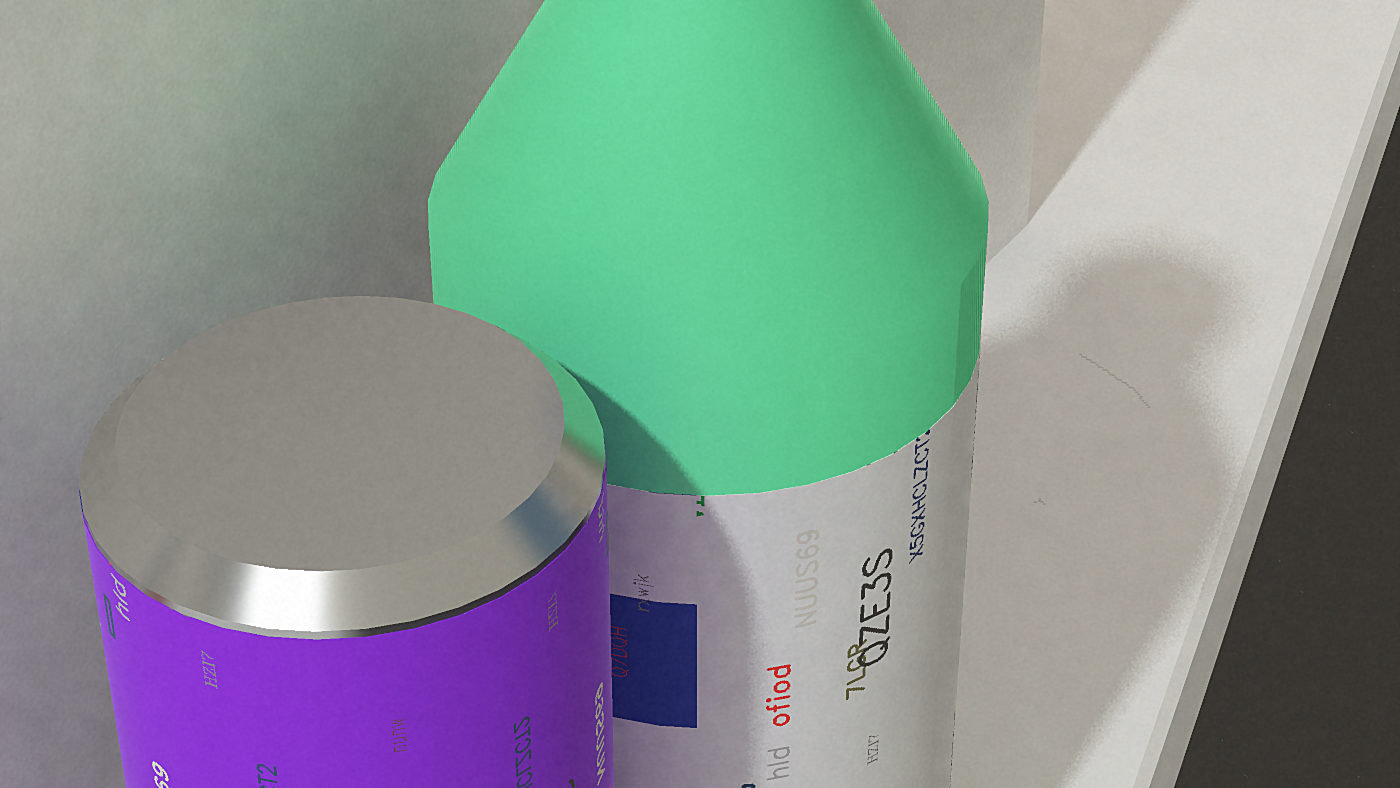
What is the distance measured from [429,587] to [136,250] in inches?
3.13

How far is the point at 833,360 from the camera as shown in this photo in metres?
0.334

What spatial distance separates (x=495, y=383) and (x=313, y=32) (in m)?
0.072

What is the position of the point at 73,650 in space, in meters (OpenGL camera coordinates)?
(-0.075, -0.031, -0.366)

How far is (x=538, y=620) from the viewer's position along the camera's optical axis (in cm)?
29.9

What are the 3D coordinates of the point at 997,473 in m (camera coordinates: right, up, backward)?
(0.050, -0.013, -0.514)

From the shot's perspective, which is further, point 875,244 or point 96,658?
point 96,658

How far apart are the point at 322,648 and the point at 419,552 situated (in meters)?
0.013

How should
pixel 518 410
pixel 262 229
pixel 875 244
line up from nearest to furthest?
pixel 518 410 → pixel 875 244 → pixel 262 229

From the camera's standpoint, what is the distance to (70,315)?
34.4 cm

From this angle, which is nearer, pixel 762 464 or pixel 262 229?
pixel 762 464

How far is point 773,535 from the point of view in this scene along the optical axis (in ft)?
1.135

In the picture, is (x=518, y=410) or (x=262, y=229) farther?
(x=262, y=229)

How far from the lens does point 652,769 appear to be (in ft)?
1.207

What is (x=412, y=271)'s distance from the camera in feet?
1.313

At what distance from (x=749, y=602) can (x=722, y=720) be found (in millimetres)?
19

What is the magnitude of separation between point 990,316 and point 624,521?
21.5cm

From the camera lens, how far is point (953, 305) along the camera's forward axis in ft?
1.130

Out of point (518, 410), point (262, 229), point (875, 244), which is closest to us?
point (518, 410)

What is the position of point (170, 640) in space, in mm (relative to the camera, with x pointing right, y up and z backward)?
(-51, -24, -294)

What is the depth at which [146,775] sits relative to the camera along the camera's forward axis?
0.313 meters

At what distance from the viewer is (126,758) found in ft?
1.044

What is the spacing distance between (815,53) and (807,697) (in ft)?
0.263
